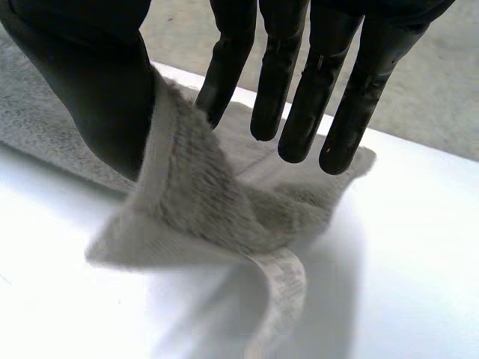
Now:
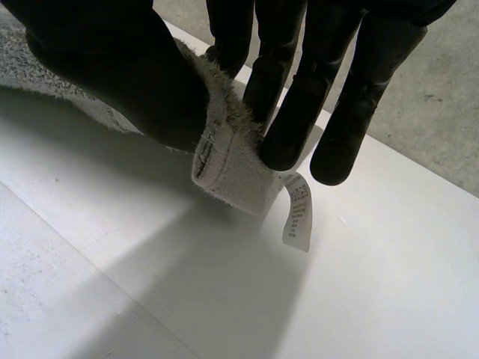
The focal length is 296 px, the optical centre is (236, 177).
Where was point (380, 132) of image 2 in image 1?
[434, 138]
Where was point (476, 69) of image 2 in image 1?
out of view
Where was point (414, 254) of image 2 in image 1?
out of view
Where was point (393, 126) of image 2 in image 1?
[448, 129]
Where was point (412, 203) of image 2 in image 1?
out of view
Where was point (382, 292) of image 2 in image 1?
out of view
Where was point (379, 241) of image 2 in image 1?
out of view
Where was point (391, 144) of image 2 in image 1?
[451, 150]
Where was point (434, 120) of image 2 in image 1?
out of view
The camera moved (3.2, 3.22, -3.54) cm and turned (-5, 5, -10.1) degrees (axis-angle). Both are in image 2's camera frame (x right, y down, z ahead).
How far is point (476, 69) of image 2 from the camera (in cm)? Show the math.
Match in image 1: out of view, so can't triangulate
Depth by eye ~ 46.8 cm
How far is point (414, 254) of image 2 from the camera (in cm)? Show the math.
Match in image 1: out of view, so can't triangulate
Depth by eye ~ 32.0 cm
